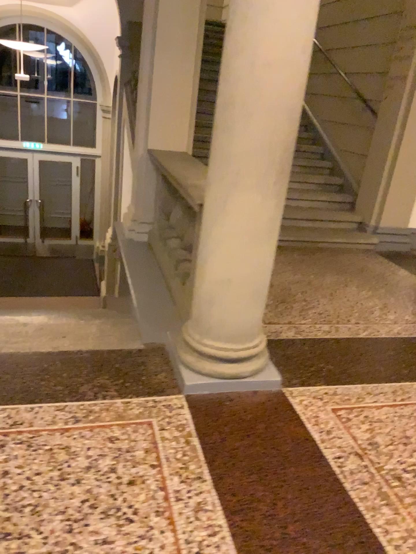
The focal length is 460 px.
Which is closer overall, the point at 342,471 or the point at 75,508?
the point at 75,508

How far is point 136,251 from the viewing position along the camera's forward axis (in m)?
4.22

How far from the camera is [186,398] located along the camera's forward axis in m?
2.27

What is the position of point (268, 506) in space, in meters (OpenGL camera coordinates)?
(0.23, -0.88, -1.72)

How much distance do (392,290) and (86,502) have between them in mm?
3231

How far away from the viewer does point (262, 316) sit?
10.2 ft

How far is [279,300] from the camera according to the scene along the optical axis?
3500mm

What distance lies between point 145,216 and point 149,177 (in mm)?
382

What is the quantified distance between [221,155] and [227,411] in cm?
120

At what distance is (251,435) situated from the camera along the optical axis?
207cm

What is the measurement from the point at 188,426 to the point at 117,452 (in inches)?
13.7

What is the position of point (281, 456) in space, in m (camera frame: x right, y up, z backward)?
(0.32, -0.79, -1.97)

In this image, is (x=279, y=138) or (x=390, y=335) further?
(x=390, y=335)

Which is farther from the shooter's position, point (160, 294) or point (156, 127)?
point (156, 127)

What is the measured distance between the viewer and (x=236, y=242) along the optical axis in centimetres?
216

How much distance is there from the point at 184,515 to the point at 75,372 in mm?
997

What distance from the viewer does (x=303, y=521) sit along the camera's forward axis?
1674 mm

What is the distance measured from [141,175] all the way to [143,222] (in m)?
0.49

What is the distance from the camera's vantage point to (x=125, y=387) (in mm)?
2289

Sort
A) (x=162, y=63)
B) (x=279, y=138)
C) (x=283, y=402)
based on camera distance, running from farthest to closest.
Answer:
(x=162, y=63), (x=283, y=402), (x=279, y=138)

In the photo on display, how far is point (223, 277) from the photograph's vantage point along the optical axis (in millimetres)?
2234

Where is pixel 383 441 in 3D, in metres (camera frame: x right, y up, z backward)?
(0.81, -0.78, -2.12)

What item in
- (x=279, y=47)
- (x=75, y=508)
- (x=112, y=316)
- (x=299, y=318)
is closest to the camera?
(x=75, y=508)
